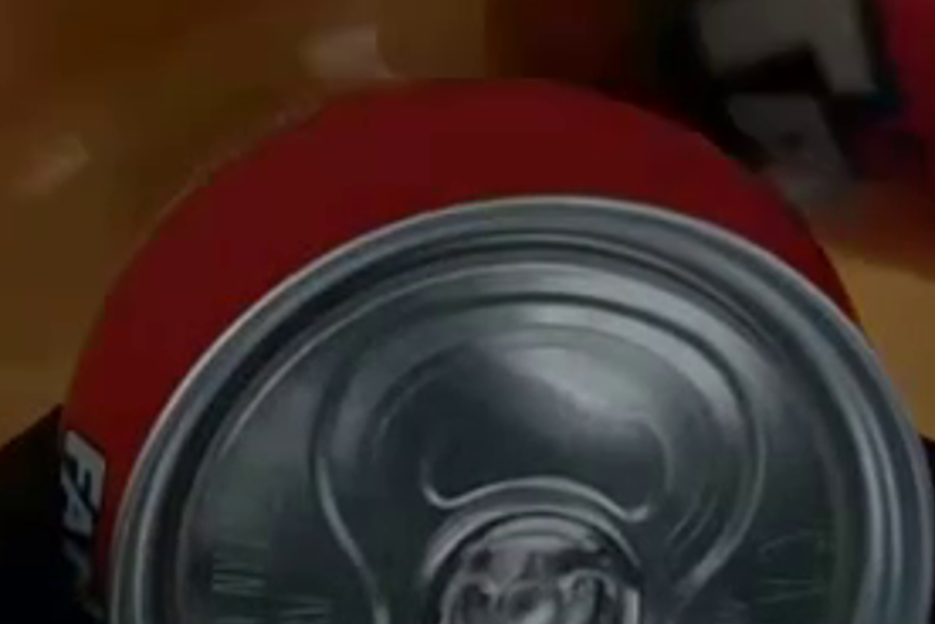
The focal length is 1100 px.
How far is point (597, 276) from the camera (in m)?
0.073
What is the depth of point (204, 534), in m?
0.074
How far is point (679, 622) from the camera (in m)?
0.075
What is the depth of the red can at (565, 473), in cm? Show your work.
Actual size ≈ 5.9 cm
Endpoints: (66, 473), (926, 473)
Size in pixels = 926 - 66 = 860 px
Depth = focal length · actual size / size in pixels = 1100 · 5.9 / 860 = 7.5 cm
